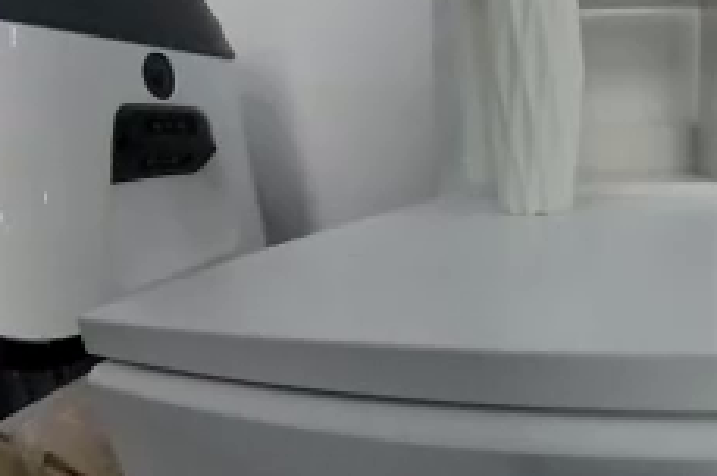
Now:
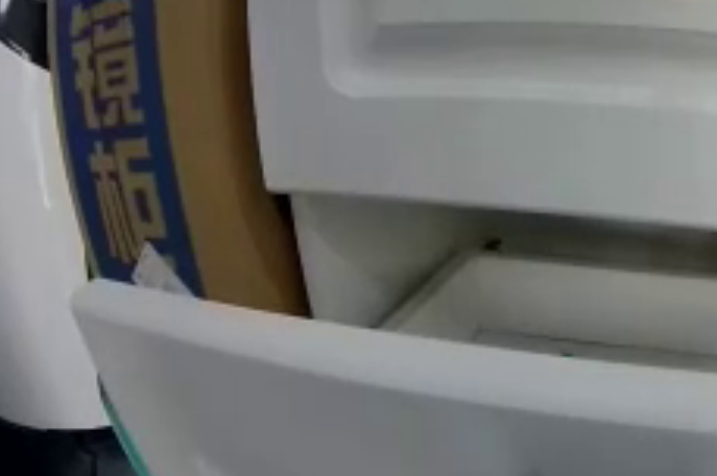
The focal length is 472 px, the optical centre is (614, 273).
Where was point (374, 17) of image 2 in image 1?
out of view
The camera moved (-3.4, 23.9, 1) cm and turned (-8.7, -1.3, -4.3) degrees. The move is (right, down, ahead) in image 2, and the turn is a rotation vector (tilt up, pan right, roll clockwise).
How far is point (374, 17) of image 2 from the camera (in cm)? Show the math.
Same point in image 1: out of view, so can't triangulate
Depth by eye ≈ 16.2 cm
